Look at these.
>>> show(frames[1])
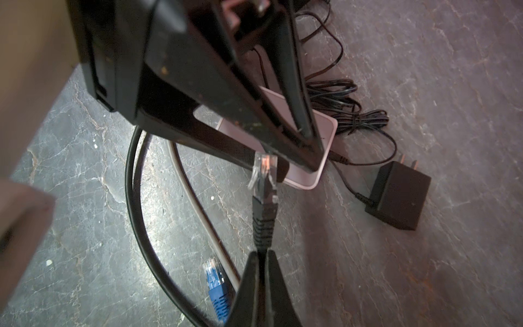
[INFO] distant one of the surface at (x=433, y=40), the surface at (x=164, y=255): the surface at (x=433, y=40)
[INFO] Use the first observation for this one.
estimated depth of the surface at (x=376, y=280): 0.173m
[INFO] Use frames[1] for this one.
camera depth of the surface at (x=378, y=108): 0.209m
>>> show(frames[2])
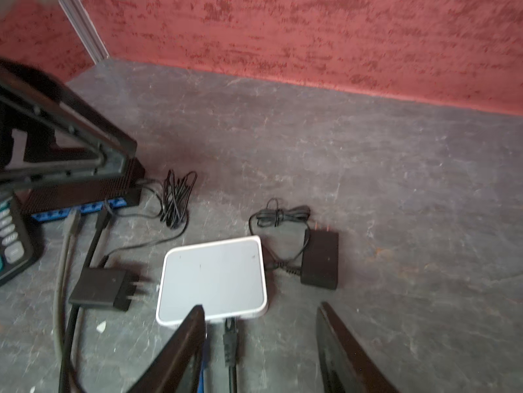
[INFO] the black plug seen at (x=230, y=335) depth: 0.197m
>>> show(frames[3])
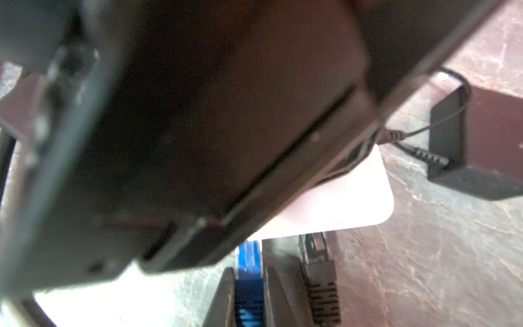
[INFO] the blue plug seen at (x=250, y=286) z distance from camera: 0.081m
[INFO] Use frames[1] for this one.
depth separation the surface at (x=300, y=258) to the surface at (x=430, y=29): 0.064m
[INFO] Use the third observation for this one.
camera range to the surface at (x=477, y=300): 0.120m
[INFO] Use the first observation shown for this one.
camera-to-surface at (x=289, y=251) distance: 0.173m
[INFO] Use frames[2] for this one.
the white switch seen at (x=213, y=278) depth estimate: 0.217m
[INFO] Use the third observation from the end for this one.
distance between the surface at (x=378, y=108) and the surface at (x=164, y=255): 0.263m
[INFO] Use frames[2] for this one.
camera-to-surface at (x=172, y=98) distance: 0.459m
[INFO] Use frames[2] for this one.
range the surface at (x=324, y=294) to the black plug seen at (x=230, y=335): 0.098m
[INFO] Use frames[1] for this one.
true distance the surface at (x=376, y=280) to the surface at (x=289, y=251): 0.086m
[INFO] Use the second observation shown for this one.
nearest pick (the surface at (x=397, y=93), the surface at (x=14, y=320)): the surface at (x=14, y=320)
